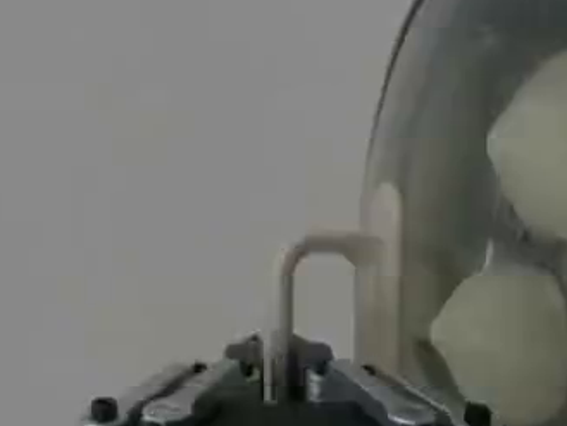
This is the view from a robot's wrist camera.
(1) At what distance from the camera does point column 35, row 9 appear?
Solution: About 17.4 in.
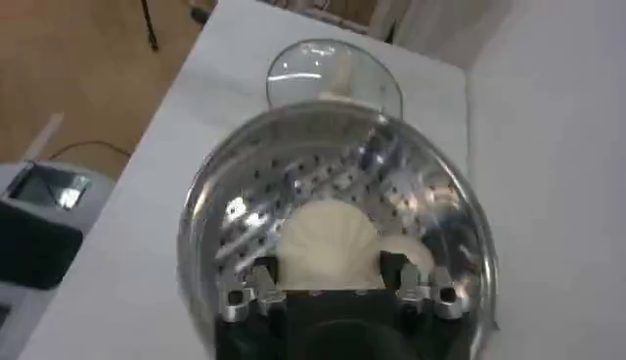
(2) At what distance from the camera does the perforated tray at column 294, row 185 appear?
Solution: About 15.1 in.
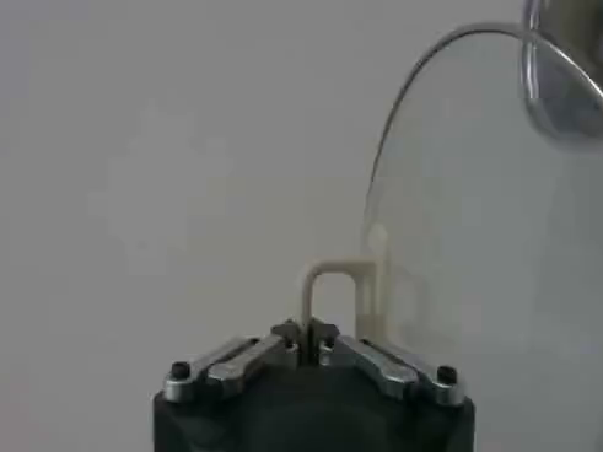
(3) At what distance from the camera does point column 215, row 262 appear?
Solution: About 17.6 in.
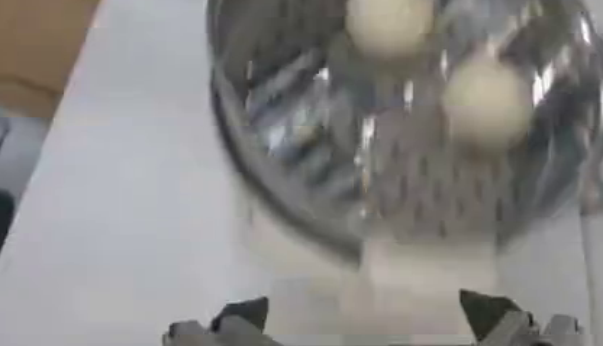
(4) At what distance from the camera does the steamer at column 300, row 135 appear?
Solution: About 14.5 in.
